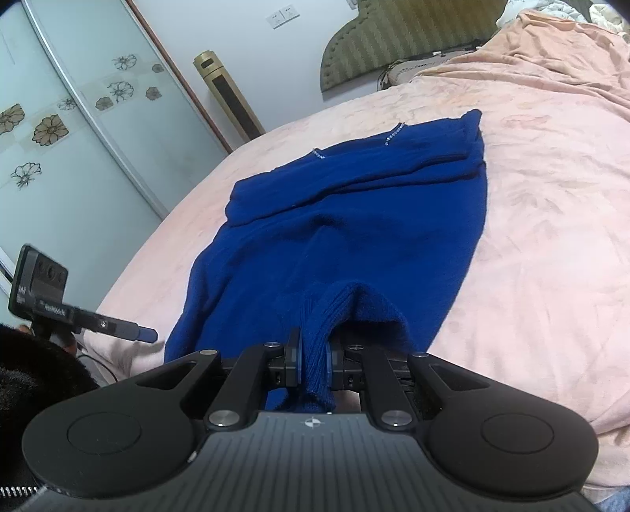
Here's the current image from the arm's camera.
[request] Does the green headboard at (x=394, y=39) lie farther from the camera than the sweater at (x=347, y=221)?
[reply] yes
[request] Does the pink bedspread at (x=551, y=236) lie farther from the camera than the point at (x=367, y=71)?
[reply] no
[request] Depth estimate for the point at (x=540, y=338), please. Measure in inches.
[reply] 5.5 inches
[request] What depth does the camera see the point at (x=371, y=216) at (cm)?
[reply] 29.0 centimeters
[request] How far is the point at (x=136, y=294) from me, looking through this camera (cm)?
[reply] 52.5 centimeters
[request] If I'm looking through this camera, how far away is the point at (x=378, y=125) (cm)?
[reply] 54.7 centimeters
